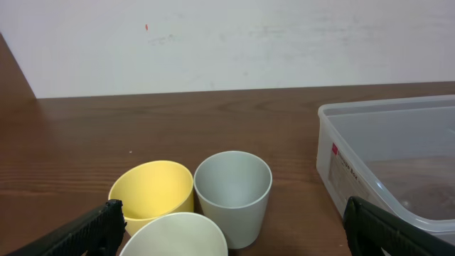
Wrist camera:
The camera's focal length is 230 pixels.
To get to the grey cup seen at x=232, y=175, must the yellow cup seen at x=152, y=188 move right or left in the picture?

Right.

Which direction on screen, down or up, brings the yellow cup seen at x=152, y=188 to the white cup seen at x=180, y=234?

Down.

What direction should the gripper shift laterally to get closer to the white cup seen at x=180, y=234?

Left.

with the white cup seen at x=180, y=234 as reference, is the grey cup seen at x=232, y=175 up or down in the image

Up.

